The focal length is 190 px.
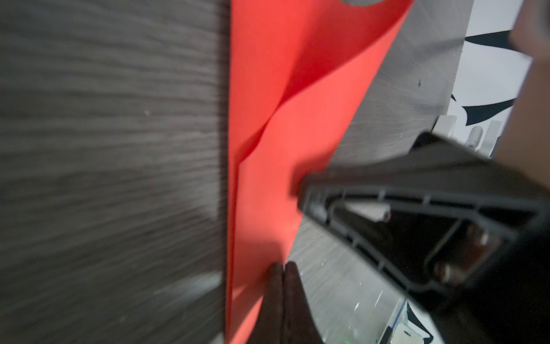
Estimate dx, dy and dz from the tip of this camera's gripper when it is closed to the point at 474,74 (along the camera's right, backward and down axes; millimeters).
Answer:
(444, -346, -244)

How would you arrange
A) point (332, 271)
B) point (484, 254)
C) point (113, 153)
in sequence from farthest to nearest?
point (332, 271) → point (484, 254) → point (113, 153)

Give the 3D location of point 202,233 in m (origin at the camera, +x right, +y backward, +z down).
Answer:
(-0.027, -0.066, 0.022)

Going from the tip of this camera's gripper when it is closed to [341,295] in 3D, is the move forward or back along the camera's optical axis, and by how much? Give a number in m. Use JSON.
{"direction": "forward", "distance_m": 0.082}

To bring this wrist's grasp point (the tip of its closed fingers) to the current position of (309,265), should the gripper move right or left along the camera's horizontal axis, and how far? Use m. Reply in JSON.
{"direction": "right", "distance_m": 0.019}

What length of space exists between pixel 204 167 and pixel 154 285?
3.6 cm

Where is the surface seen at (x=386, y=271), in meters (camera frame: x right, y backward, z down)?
(0.048, -0.088, 0.046)

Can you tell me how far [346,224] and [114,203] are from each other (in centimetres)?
8.2

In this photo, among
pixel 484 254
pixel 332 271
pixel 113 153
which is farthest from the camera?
pixel 332 271

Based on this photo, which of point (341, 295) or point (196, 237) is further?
point (341, 295)

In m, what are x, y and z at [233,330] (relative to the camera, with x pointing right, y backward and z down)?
(-0.021, -0.085, 0.069)

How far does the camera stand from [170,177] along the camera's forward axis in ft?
0.18

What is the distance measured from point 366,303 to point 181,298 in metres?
0.27

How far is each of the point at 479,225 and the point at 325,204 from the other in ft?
0.18

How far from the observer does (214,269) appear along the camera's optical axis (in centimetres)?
7.2

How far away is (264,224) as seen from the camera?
0.08m

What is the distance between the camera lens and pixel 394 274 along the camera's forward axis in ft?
0.29

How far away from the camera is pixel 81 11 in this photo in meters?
0.04

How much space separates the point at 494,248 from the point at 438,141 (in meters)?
0.05

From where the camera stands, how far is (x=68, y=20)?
0.04m

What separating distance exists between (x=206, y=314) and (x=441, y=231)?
0.10 m

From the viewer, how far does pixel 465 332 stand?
0.07 metres

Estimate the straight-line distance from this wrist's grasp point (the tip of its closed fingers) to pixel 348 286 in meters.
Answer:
0.13

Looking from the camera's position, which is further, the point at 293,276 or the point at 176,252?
the point at 293,276

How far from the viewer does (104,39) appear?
4.0cm

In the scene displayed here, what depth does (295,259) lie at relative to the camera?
0.11 meters
